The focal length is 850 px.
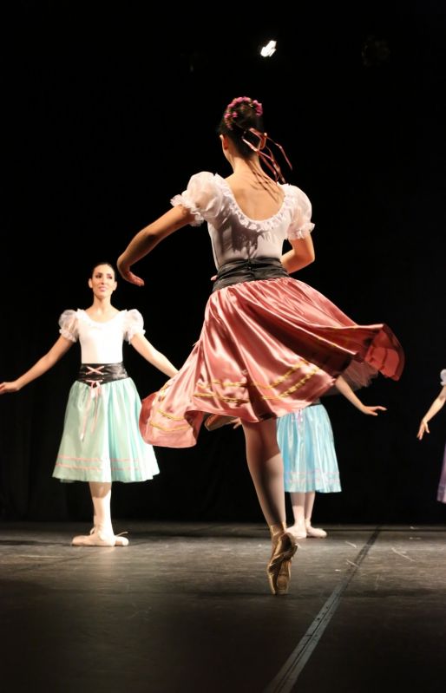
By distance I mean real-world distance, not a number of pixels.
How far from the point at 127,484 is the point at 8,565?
10.2 ft

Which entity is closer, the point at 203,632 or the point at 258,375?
the point at 203,632

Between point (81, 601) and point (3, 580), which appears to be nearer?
point (81, 601)

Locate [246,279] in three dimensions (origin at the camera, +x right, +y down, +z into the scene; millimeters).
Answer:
(69, -194, 2477)

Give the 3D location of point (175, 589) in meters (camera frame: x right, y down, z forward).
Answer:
(-0.14, 0.70, 2.45)

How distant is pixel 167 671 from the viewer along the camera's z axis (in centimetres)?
144

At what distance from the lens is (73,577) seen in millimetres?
2713

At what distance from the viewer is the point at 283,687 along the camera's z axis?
1340 mm

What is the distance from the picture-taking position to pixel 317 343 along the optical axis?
228 centimetres

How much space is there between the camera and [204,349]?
239cm

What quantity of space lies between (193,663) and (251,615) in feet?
1.56

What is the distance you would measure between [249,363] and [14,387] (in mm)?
2072

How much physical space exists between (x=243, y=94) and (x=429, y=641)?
4.74m

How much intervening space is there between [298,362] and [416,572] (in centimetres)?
101

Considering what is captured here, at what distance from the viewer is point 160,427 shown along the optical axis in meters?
2.38

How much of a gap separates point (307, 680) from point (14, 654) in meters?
0.55

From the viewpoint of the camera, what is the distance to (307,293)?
2480 mm

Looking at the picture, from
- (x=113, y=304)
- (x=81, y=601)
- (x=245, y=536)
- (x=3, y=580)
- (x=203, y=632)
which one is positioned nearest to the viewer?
(x=203, y=632)

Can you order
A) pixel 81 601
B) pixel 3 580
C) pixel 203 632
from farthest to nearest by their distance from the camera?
pixel 3 580
pixel 81 601
pixel 203 632

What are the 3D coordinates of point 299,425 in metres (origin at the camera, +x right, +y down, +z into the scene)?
(0.44, 0.45, 4.90)

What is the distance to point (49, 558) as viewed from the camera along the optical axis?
3410 mm

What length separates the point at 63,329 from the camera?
4.44 meters

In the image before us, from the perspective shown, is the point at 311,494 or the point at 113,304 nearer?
the point at 311,494
